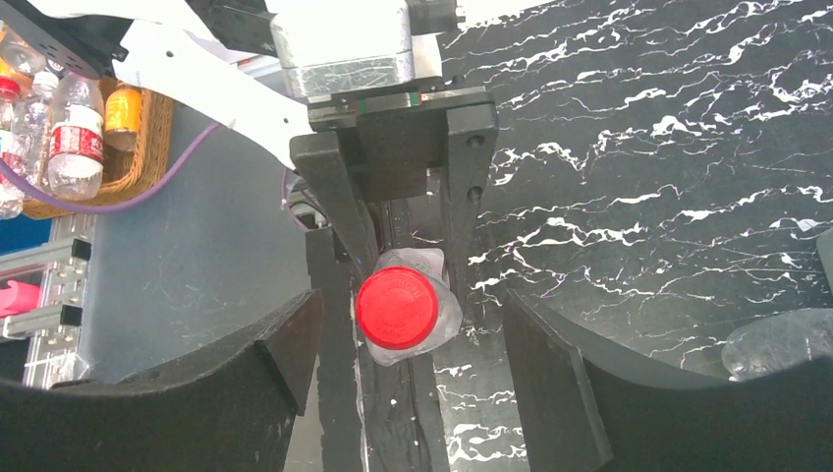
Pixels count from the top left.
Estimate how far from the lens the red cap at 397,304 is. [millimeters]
About 158 mm

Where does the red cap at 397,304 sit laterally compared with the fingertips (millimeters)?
5 mm left

